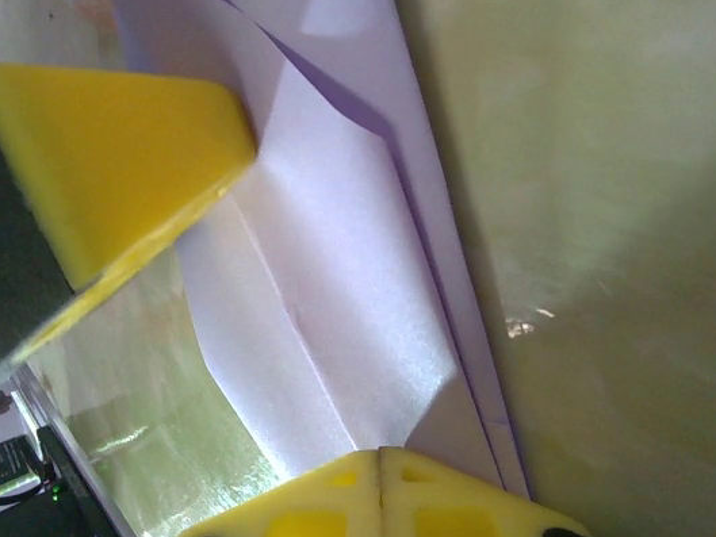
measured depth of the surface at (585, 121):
5 centimetres
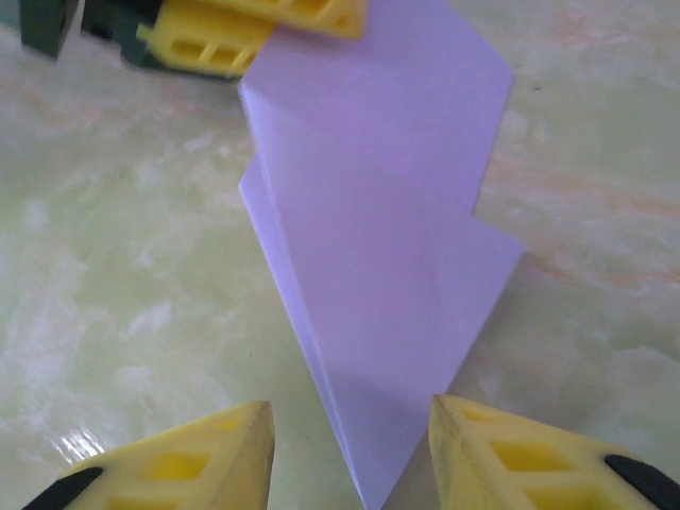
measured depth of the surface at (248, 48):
13 centimetres
